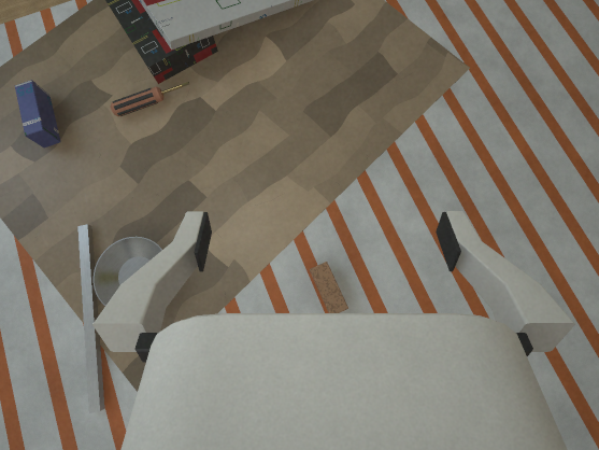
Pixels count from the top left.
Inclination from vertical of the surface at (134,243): 49°
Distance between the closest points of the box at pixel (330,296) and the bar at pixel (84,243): 24 centimeters
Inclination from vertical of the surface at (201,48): 0°
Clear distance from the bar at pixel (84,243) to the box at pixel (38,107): 12 centimeters
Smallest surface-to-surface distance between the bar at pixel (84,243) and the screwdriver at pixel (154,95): 14 centimeters
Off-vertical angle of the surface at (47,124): 0°
